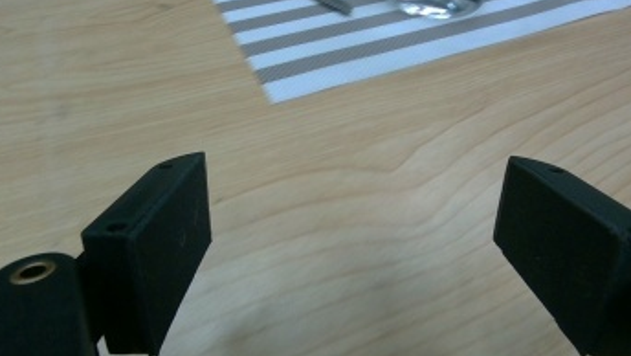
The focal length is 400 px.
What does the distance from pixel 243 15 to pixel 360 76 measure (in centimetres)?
8.2

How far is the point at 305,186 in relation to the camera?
0.499 ft

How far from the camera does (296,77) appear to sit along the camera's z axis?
0.626 feet

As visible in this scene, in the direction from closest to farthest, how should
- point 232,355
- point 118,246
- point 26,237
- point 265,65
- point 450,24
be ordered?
point 118,246 < point 232,355 < point 26,237 < point 265,65 < point 450,24

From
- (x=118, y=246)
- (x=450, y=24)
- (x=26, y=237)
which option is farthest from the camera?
(x=450, y=24)

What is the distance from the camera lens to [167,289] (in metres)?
0.08

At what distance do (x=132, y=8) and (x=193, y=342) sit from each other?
7.70 inches

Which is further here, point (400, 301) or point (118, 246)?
point (400, 301)

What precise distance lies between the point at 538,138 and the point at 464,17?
9.4cm

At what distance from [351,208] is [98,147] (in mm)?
106

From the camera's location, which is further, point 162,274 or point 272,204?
point 272,204

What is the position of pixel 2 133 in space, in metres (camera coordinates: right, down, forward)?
(-0.132, -0.019, 0.166)

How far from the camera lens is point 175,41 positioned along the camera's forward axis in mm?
208

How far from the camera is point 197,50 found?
7.98 inches

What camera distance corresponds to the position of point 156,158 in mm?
159

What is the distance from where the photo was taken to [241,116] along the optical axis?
174mm

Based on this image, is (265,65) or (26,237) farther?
(265,65)

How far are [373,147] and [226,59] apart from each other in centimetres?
9.0

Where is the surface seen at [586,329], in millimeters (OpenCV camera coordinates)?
(49, 27, 72)

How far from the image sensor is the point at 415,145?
165mm

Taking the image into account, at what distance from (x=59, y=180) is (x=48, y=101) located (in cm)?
5.0

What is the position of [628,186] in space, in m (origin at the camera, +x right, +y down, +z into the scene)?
(0.123, 0.003, 0.154)

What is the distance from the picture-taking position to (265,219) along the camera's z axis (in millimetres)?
143
